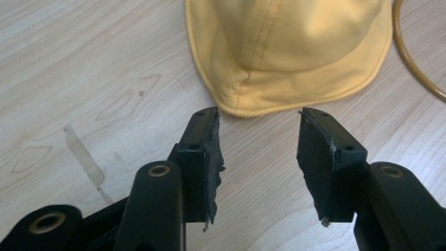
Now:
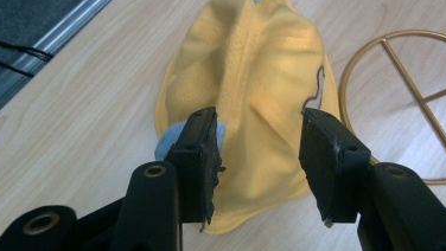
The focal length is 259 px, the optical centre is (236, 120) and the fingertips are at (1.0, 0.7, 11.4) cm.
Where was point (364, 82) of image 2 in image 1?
[421, 4]
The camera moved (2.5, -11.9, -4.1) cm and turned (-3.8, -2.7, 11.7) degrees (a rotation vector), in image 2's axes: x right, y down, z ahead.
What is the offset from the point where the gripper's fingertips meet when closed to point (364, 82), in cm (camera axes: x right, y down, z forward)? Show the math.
Match in image 1: (421, 4)
Lens distortion: small
Without the rotation = (421, 4) rotated by (3.8, 2.7, -11.7) degrees = (416, -61)
Disparity in y = -61 - 82 = -143 px
Pixels from centre = -61 - 120 = -181 px
Depth = (focal length * move down - pixels from centre * move ahead) / disparity = (259 * (-11.9) - (-181) * (-4.1)) / (-143) = (-3082.1 - 742.1) / (-143) = -3824.2 / (-143) = 26.7 cm
Right of the camera ~ 13.4 cm
Down from the camera ~ -4.0 cm
Offset = (right, down, depth) - fingertips = (13.4, -4.0, 26.7) - (1.0, 0.7, 11.4) = (12.4, -4.7, 15.3) cm
Between the fingers? no
